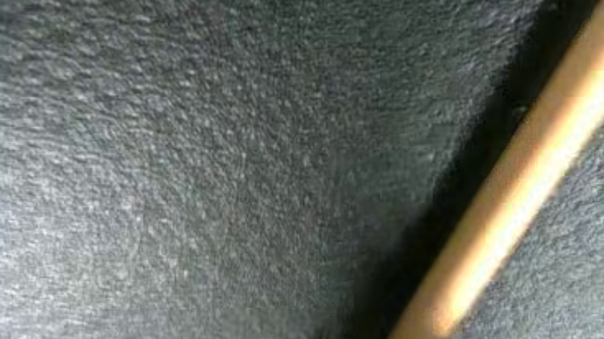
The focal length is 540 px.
Is the stick near 562,134 more distant from the camera than 1.6 in?
1: No
2: Yes
2: Yes
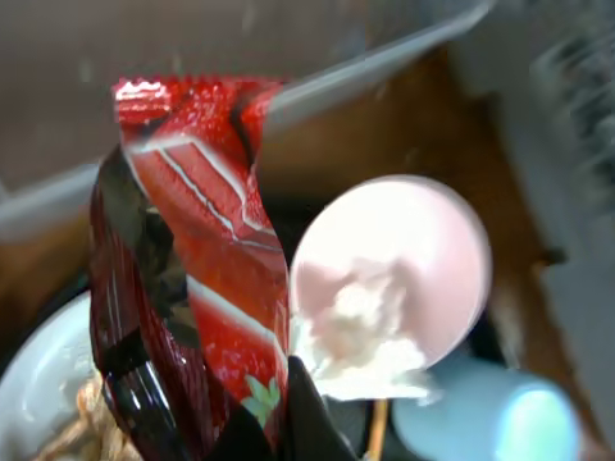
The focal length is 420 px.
Is point 563,40 more distant from the camera than 6 in?
1: No
2: Yes
2: Yes
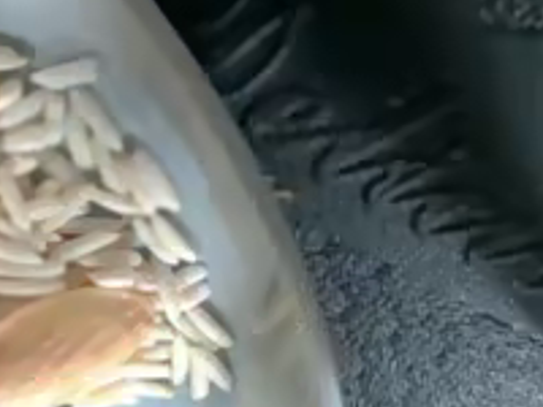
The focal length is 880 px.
Is point 199,107 more distant from the camera than 2 in?
1: No
2: Yes
2: Yes
